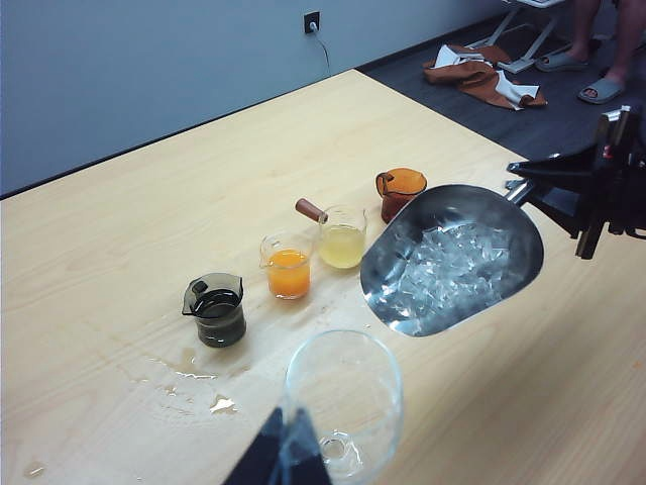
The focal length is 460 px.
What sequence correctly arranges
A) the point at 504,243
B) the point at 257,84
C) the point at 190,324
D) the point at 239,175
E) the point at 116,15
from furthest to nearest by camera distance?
the point at 257,84, the point at 116,15, the point at 239,175, the point at 190,324, the point at 504,243

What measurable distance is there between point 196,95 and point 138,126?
0.935 feet

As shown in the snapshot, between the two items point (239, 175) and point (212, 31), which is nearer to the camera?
point (239, 175)

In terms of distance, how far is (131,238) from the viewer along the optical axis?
610 mm

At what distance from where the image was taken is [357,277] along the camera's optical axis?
57.1 centimetres

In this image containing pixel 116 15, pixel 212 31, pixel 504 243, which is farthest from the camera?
pixel 212 31

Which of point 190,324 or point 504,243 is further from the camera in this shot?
point 190,324

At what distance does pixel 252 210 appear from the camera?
2.149 ft

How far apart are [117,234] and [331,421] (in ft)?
1.247

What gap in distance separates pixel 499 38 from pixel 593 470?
10.964ft

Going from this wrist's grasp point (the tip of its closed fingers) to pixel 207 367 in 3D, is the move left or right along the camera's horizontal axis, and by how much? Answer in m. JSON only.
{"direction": "left", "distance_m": 0.120}

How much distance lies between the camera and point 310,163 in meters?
0.739

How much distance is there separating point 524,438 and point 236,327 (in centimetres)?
30.3

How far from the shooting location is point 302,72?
7.809 feet

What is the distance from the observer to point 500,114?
2439 millimetres

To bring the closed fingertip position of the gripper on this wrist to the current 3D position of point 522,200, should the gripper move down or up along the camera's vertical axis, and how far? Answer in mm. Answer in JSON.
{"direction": "up", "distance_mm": 79}

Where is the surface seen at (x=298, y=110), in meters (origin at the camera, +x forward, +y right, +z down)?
(0.854, -0.062, -0.248)

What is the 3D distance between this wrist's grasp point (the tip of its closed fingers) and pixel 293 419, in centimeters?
37.3

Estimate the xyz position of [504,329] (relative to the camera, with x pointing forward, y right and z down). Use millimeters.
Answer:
(521, 196, 98)

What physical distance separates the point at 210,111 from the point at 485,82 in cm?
157.0

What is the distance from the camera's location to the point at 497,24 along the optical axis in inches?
132.39

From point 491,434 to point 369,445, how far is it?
0.381 ft

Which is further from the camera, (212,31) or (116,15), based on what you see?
(212,31)

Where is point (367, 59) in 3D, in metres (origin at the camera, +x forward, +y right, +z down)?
(2.685, 0.212, -1.078)

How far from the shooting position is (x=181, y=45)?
6.080 ft

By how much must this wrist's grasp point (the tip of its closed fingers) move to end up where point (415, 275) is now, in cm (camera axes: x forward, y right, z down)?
(28.7, 7.9, -1.2)

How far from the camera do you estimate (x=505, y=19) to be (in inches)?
121.27
